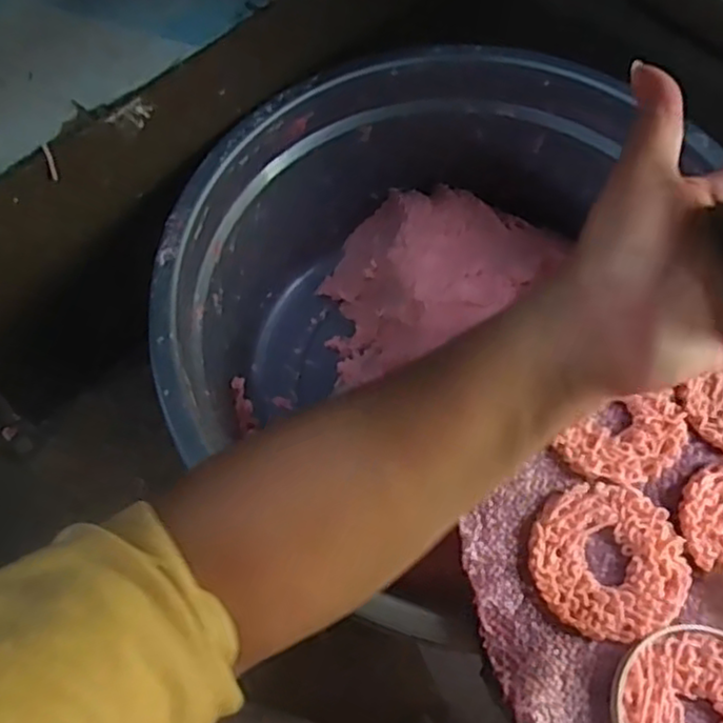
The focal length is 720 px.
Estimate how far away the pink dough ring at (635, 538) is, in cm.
38.0
